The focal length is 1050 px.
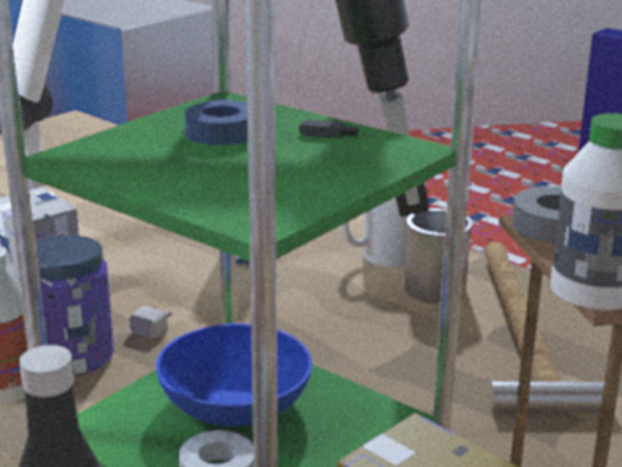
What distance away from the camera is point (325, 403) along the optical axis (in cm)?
97.1

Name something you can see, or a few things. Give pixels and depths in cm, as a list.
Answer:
- bottle (605, 218): 64.7 cm

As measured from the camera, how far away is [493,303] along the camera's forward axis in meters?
1.18

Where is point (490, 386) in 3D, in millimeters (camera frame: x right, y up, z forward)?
(166, -142, 990)

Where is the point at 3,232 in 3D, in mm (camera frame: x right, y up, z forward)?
(-323, 1, 1091)

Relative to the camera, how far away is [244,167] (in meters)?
0.81

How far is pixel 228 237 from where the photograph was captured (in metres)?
0.69

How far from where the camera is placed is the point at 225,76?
3.205 ft

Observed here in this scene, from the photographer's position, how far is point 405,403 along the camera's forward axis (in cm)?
97.3

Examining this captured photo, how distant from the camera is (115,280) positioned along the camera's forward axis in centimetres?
122.0

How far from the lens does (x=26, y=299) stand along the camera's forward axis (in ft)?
2.82
